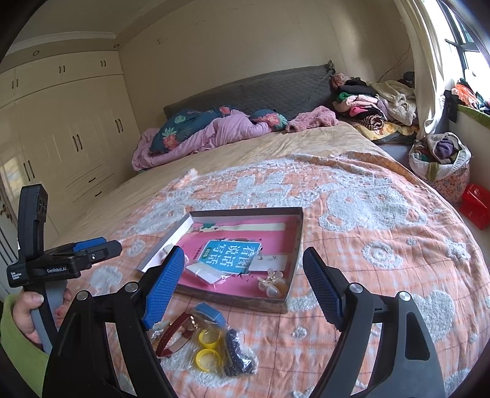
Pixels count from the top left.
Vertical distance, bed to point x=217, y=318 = 2.3 centimetres
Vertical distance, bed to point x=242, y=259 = 0.0 centimetres
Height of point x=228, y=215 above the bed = 2.0 centimetres
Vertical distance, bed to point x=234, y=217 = 1.5 centimetres
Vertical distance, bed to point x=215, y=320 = 2.3 centimetres
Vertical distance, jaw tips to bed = 16.0 centimetres
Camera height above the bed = 25.0 centimetres
